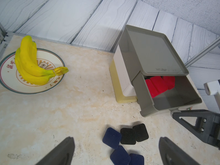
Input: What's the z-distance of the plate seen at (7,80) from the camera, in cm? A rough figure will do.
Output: 32cm
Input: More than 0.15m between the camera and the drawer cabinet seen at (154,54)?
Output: Yes
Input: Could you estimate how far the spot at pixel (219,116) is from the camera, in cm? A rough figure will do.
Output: 18cm
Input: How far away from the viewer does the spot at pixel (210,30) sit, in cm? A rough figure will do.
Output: 58cm
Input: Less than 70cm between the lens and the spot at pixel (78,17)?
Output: Yes
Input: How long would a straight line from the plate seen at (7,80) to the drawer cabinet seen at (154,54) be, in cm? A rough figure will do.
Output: 49cm
